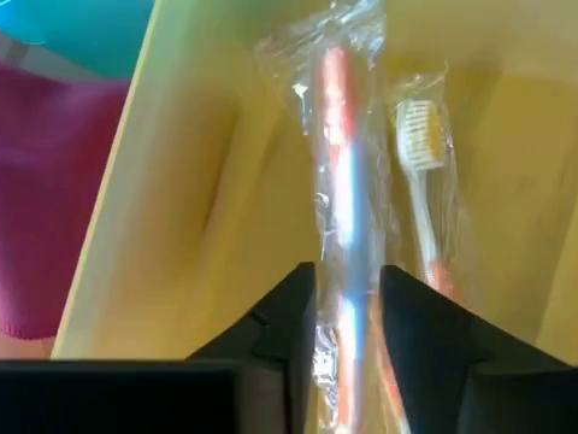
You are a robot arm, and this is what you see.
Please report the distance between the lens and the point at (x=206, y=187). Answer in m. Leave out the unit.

0.170

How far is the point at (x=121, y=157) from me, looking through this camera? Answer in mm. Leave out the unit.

118

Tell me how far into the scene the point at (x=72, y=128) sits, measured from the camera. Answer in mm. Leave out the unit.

142

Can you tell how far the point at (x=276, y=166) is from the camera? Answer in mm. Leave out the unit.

176

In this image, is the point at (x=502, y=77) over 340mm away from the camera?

No.

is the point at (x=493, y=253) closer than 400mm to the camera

Yes.

